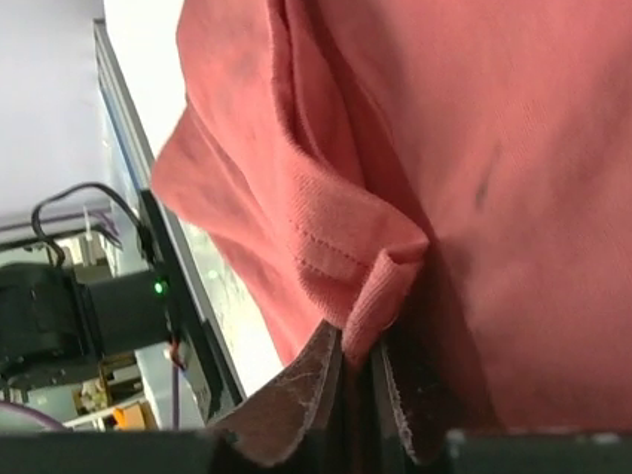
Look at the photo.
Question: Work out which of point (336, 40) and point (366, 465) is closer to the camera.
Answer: Point (366, 465)

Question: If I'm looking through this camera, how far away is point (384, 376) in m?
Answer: 0.103 m

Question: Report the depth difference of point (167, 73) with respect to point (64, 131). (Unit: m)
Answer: -0.342 m

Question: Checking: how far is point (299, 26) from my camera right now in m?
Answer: 0.156 m

